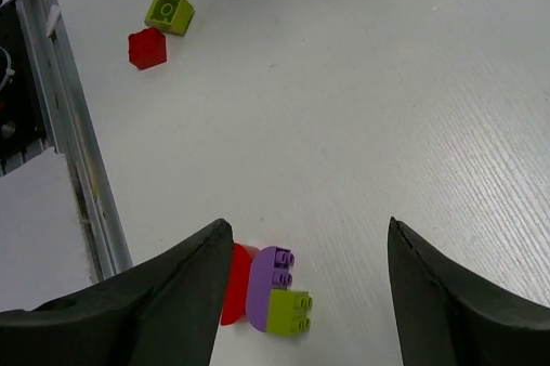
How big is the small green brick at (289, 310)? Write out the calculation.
True size ≈ 3.1 cm
Edge pixels: (287, 334), (291, 290)
Size in the image = sqrt((291 - 287)^2 + (334 - 290)^2) = 44 px
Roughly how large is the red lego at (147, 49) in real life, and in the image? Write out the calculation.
True size ≈ 3.9 cm
Edge pixels: (146, 28), (148, 67)
Size in the image = sqrt((148 - 146)^2 + (67 - 28)^2) = 39 px
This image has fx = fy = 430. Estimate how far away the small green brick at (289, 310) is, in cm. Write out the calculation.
Distance = focal length * true size / size in the image = 430 * 3.1 / 44 = 30.3 cm
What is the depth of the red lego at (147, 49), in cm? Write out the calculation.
Distance = focal length * true size / size in the image = 430 * 3.9 / 39 = 43.0 cm
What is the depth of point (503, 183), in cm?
31.5
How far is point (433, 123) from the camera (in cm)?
34.0
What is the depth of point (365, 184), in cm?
34.6
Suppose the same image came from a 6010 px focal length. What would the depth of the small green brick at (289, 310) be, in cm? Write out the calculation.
Distance = focal length * true size / size in the image = 6010 * 3.1 / 44 = 423.4 cm
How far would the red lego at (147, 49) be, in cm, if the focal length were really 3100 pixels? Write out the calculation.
Distance = focal length * true size / size in the image = 3100 * 3.9 / 39 = 310.0 cm
